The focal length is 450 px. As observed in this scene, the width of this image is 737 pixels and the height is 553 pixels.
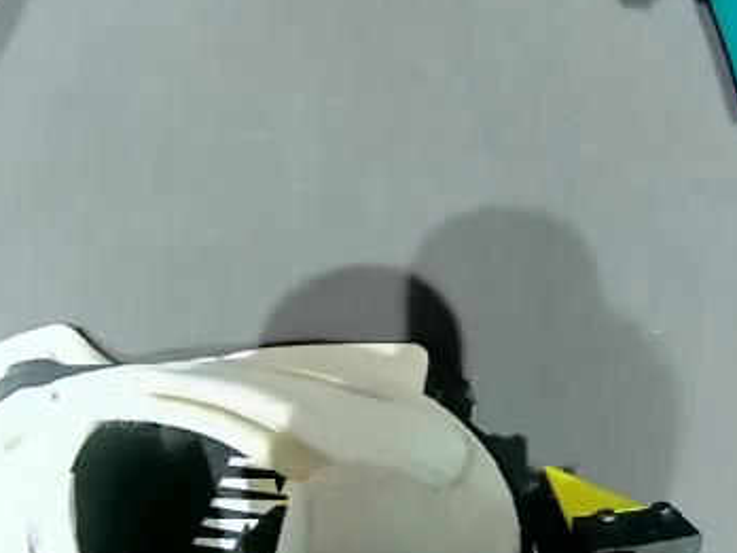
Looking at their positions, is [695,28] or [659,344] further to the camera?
[695,28]

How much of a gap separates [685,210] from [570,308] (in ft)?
0.226

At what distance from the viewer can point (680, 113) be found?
157 mm

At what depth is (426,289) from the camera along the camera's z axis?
0.157m

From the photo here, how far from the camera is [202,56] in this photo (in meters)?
0.186

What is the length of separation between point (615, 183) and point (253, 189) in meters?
0.142

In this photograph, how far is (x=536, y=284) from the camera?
15.3cm

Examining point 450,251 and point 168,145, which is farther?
point 168,145

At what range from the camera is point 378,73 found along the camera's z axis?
17.4 cm

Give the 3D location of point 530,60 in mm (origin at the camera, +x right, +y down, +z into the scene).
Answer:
(64, -94, 168)

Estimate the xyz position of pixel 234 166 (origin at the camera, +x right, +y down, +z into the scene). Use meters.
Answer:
(-0.056, -0.044, 0.174)

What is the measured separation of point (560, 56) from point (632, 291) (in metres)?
0.107

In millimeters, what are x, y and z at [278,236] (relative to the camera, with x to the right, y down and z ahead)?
(-34, -15, 167)

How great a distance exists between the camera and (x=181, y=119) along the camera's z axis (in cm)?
18.1

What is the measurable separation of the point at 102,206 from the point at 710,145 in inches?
10.86

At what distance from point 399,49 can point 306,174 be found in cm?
6.7

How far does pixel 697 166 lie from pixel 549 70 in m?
0.078

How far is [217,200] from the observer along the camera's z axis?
6.78 inches

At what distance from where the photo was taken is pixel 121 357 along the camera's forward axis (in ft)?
0.548

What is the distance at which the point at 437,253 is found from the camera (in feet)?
0.521
